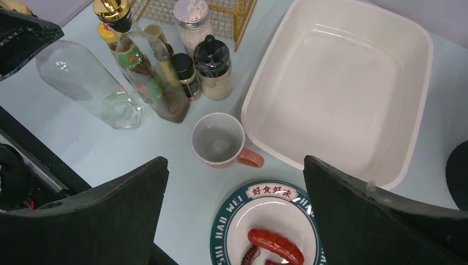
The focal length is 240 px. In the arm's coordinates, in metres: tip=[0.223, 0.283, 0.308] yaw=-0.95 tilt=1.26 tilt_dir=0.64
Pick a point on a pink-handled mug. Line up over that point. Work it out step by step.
Pink-handled mug: at (218, 133)
Spot straight below the gripper: (242, 202)
Offset right in the picture ~ -0.041 m
Offset up in the picture ~ 0.113 m
Picture right, in the arm's axes = (cos(yaw), sin(yaw)) = (cos(-0.95), sin(-0.95)) = (0.582, -0.813)
Picture up, in the arm's axes = (-sin(yaw), cos(yaw)) = (0.813, 0.582)
Move = offset right * picture right + offset up * picture up = -0.041 * (0.582, -0.813) + 0.113 * (0.813, 0.582) = (0.068, 0.099) m
Goal = tip + move = (0.223, 0.283) + (0.068, 0.099) = (0.291, 0.382) m
Distance to move = sqrt(0.068**2 + 0.099**2) = 0.120 m
Lined up to begin with (within 0.02 m)? 0.120 >= 0.02, so no
